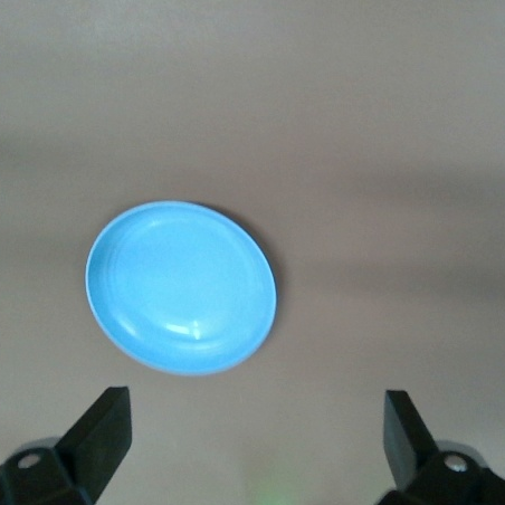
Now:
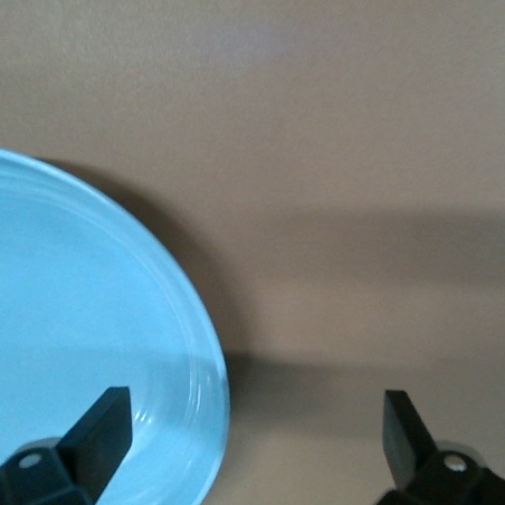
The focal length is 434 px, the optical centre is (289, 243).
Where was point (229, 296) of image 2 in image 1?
[275, 258]
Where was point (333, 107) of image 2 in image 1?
[318, 187]
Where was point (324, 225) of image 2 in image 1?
[314, 230]
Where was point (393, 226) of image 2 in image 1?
[341, 231]
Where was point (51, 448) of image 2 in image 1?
on the gripper
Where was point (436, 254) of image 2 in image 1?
[358, 242]
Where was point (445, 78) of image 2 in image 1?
[360, 177]
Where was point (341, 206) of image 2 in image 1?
[320, 223]
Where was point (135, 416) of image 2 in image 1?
[234, 307]
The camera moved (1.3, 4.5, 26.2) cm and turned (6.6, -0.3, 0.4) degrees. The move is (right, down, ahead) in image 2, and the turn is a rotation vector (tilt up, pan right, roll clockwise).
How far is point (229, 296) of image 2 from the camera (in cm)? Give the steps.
Same point in image 1: (275, 258)
Lens distortion: small
With the camera's turn undone = (275, 258) rotated by (-6.6, 0.3, -0.4) degrees = (277, 309)
Disparity in x = 277 - 229 = 48 px
Pixels from centre = 277 - 289 = -12 px
Depth = (focal length × move right - pixels from centre × move ahead) / disparity = (434 × 1.3 - (-12) × 26.2) / 48 = (564.2 - (-314.4)) / 48 = 878.6 / 48 = 18.3 cm
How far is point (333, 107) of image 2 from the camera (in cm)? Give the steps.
Same point in image 1: (318, 187)
Lens distortion: small
With the camera's turn undone = (318, 187) rotated by (-6.6, 0.3, -0.4) degrees = (320, 237)
Disparity in y = 237 - 107 = 130 px
Pixels from centre = 237 - 243 = -6 px
Depth = (focal length × move down - pixels from centre × move ahead) / disparity = (434 × 4.5 - (-6) × 26.2) / 130 = (1953 - (-157.2)) / 130 = 2110.2 / 130 = 16.2 cm
